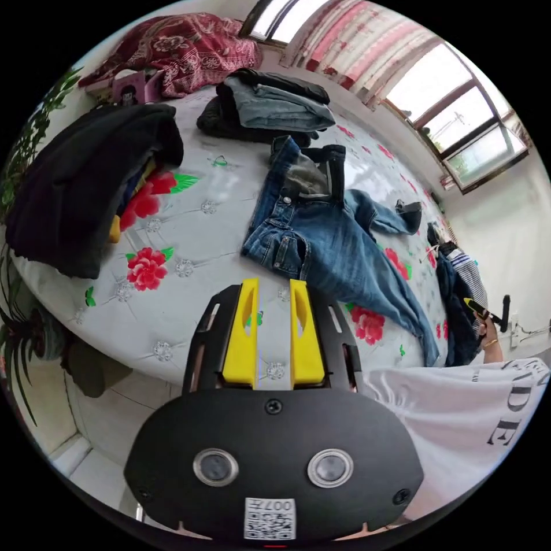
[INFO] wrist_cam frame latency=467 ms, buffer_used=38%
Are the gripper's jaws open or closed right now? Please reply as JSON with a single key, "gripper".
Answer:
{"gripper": "open"}
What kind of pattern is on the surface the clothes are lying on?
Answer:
It is a pale covering printed with red flowers and green leaves.
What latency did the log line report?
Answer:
The log line reported a latency of 467 ms.
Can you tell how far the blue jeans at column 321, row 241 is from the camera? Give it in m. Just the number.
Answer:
0.404
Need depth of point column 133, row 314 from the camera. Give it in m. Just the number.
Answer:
0.253
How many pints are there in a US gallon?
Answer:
8 pints
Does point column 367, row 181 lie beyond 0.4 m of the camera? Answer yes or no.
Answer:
yes
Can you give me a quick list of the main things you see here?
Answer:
Clothes, table, windows, curtain, plants, gripper, person's hand
